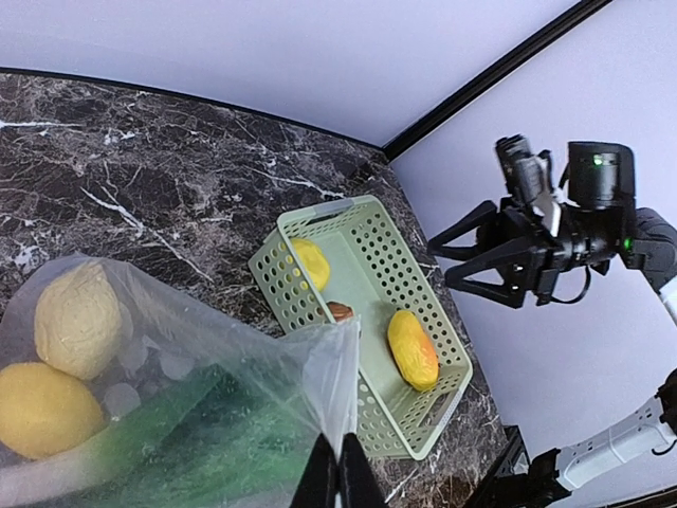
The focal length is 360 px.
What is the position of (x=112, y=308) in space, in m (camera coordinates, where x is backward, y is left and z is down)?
(-0.220, 0.151, 0.037)

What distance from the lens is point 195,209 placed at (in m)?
0.39

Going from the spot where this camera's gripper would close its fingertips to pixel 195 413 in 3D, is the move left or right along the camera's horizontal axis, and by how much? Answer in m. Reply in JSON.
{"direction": "left", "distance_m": 0.093}

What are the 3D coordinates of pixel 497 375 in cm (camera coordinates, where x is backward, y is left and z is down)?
(-72.4, -37.7, 26.7)

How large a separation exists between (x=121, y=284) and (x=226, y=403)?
12.5 cm

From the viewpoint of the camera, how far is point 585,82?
0.57 m

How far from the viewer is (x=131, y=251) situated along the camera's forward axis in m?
0.32

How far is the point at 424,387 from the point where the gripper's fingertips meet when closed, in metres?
0.41

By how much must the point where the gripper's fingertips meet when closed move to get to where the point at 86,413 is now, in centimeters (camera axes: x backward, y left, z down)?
(-9.2, 16.1, 4.8)

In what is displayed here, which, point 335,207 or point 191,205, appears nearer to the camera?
point 191,205

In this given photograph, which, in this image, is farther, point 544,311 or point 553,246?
point 544,311

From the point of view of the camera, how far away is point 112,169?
33.5cm

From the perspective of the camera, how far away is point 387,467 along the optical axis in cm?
39.9

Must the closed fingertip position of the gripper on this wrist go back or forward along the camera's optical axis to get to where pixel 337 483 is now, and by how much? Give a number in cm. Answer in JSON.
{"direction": "back", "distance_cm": 2.2}

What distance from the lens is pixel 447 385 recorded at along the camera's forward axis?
453 mm

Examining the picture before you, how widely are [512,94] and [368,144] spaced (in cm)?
35.8

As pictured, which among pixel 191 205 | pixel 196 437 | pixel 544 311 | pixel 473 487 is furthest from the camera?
pixel 544 311

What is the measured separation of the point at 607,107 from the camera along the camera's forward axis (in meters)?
0.54

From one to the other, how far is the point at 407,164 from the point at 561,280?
459 mm

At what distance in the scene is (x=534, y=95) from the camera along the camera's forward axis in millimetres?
648

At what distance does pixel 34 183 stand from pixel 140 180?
120mm

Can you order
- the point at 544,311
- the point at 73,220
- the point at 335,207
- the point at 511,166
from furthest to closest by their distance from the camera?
the point at 544,311, the point at 335,207, the point at 73,220, the point at 511,166

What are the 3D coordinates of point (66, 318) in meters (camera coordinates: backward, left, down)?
(-0.191, 0.172, 0.041)

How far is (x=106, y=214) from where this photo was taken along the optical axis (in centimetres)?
31.1

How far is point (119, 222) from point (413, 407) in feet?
1.34

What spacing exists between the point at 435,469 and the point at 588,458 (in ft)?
0.77

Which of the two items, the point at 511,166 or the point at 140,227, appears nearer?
the point at 511,166
